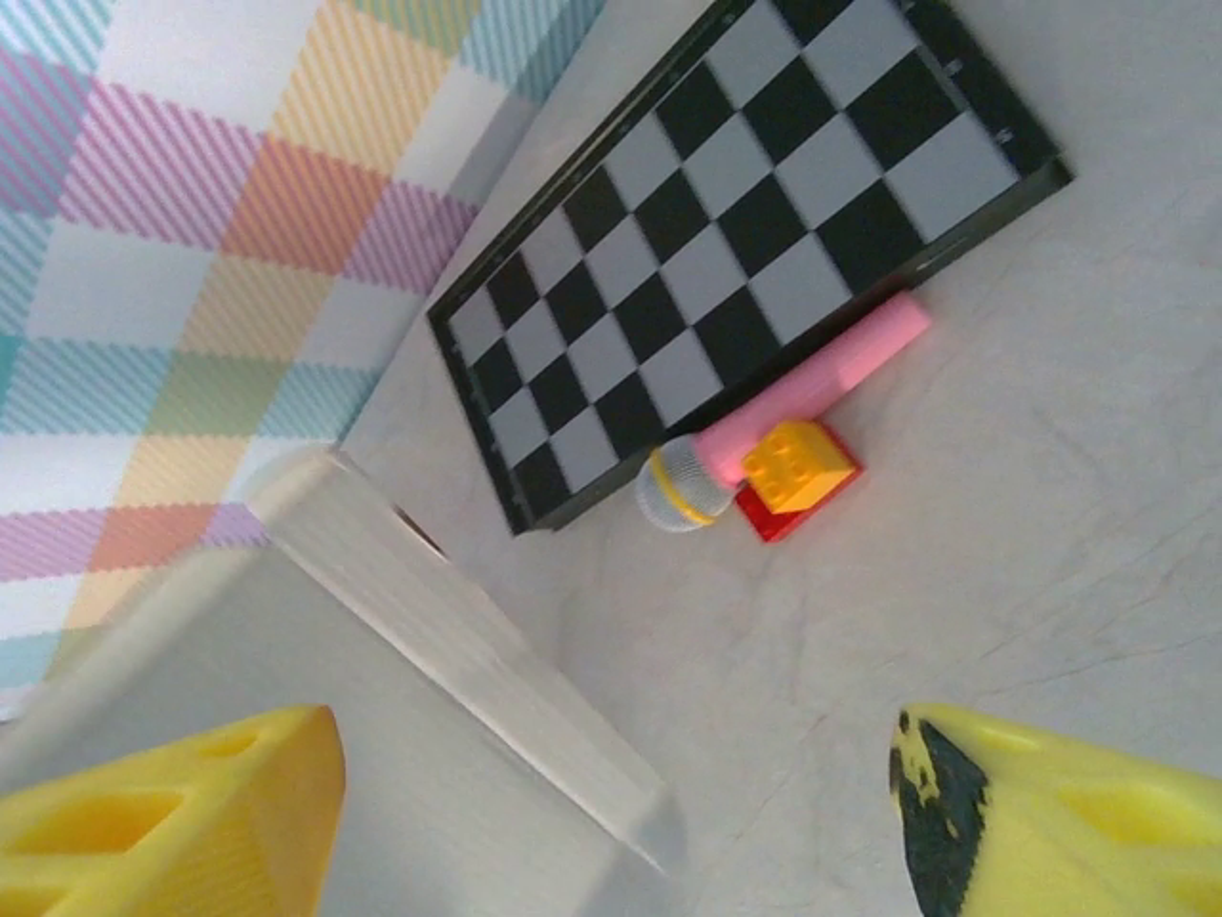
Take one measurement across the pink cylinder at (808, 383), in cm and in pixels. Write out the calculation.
Real size ≈ 13.0 cm
Endpoints: (706, 468), (913, 298)
Apparent size = √((913 − 706)² + (468 − 298)²) = 268 px
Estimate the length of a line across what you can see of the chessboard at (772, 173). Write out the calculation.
Real size ≈ 35.3 cm
Endpoints: (456, 388), (971, 39)
Apparent size = √((971 − 456)² + (388 − 39)²) = 622 px
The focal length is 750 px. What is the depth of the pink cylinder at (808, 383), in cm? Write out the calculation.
Depth = focal length × real size / apparent size = 750 × 13.0 / 268 = 36.4 cm
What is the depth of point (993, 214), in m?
0.33
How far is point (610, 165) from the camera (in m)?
0.44
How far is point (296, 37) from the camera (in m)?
0.41
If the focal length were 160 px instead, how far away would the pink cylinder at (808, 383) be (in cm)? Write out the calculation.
Depth = focal length × real size / apparent size = 160 × 13.0 / 268 = 7.8 cm
